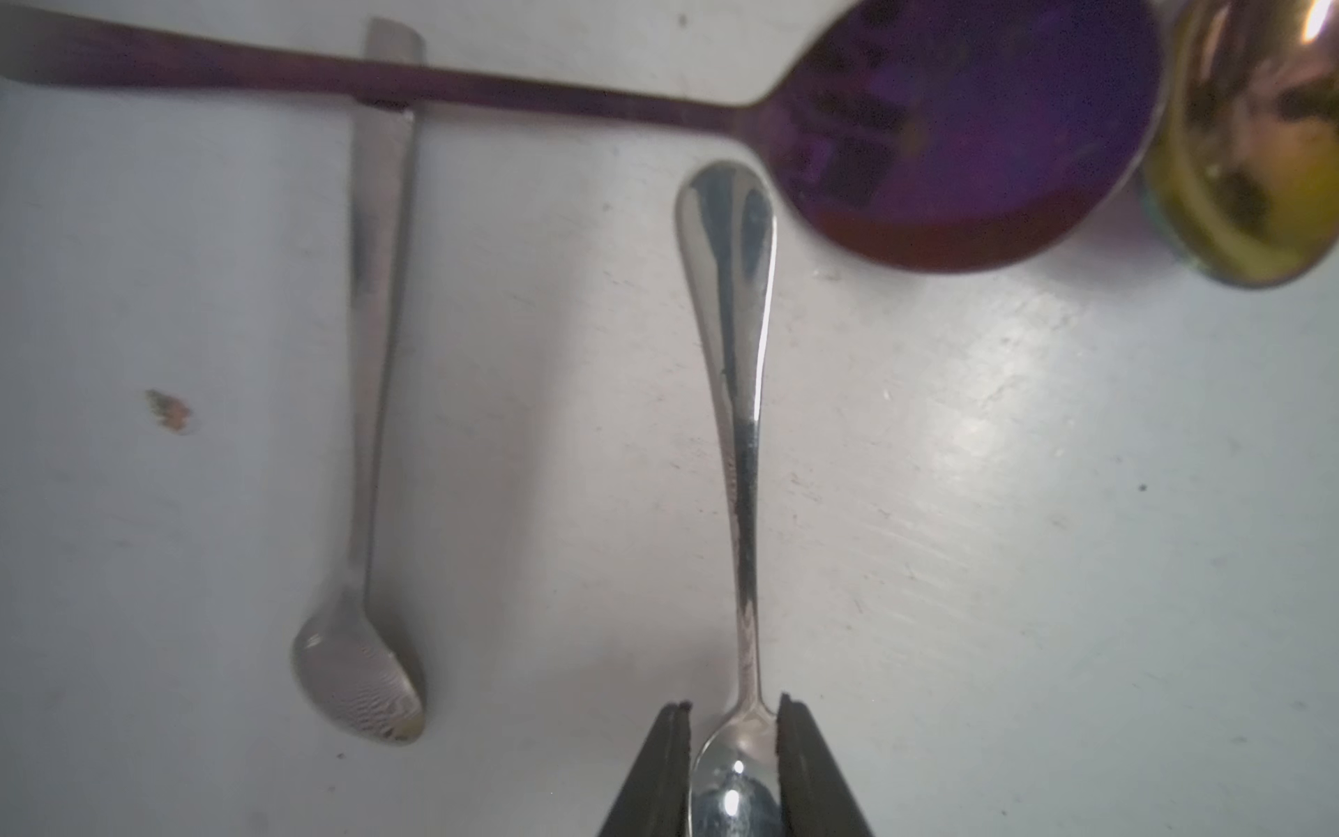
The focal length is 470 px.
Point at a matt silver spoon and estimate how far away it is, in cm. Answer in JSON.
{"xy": [374, 360], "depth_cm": 10.6}
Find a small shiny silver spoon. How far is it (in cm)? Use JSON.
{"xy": [733, 360], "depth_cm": 9.8}
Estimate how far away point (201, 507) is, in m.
0.124
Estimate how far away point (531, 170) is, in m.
0.091
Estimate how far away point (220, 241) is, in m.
0.102
